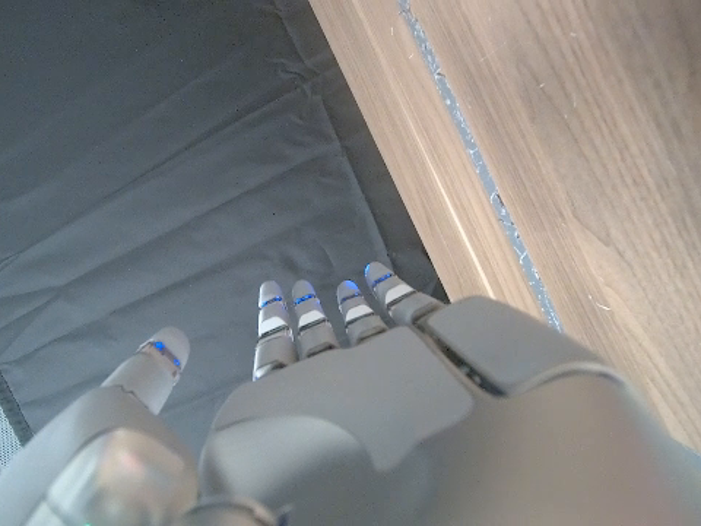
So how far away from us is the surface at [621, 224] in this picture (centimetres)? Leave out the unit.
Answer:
20.8
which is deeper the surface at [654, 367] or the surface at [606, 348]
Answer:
surface at [606, 348]
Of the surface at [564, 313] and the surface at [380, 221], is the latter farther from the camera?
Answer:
yes
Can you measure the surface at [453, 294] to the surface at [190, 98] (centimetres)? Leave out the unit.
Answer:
53.8
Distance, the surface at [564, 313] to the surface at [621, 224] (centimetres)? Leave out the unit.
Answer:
11.6
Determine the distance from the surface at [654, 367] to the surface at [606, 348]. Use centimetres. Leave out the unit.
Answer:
3.6
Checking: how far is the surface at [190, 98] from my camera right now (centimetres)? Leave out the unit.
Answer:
53.8
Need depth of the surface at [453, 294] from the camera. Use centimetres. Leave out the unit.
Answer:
56.1
